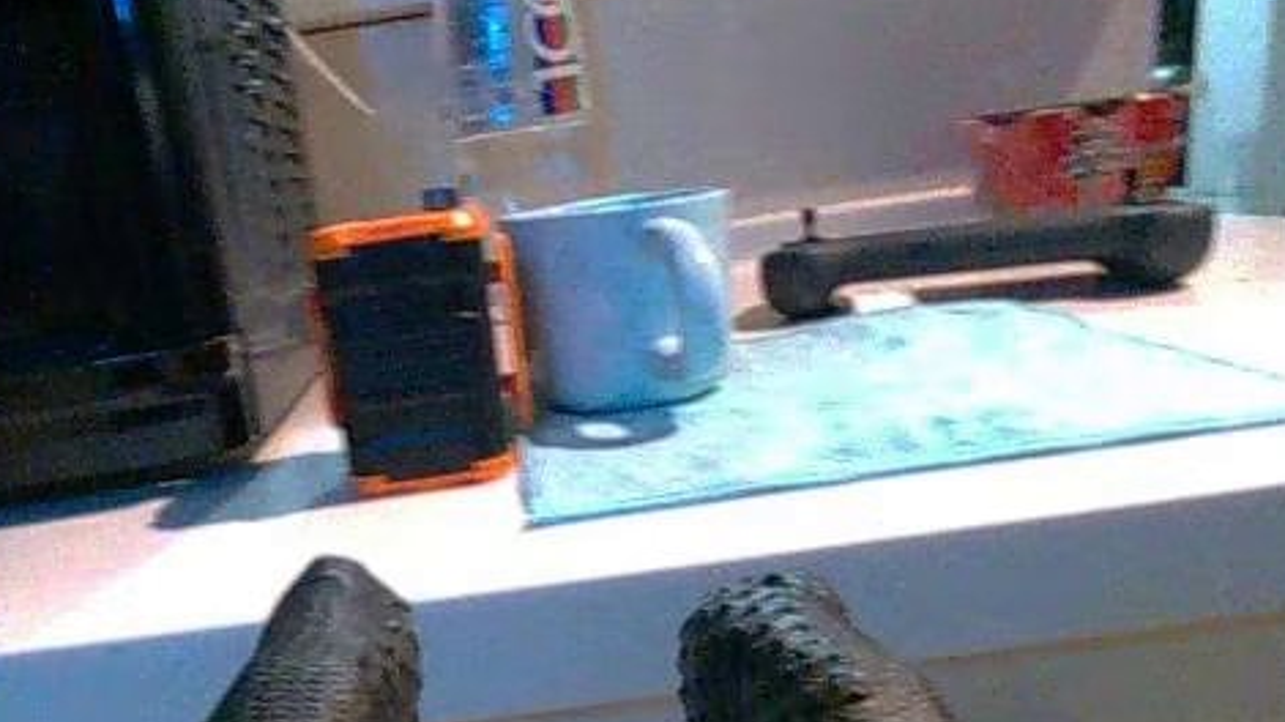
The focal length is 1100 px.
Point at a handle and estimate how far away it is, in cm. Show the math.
Location: (693, 258)
Opposite edges: (684, 222), (687, 369)
Apparent size = sqrt((687 - 684)^2 + (369 - 222)^2) = 147 px
True size: about 5.1 cm
Depth = focal length * true size / apparent size = 1100 * 5.1 / 147 = 38.2 cm
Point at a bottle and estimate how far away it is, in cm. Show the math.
Location: (509, 31)
Opposite edges: (444, 43), (578, 32)
Apparent size = sqrt((578 - 444)^2 + (43 - 32)^2) = 134 px
True size: about 7.7 cm
Depth = focal length * true size / apparent size = 1100 * 7.7 / 134 = 63.2 cm
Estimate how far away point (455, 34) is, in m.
0.623
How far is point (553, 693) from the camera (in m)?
0.277
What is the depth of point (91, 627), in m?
0.286
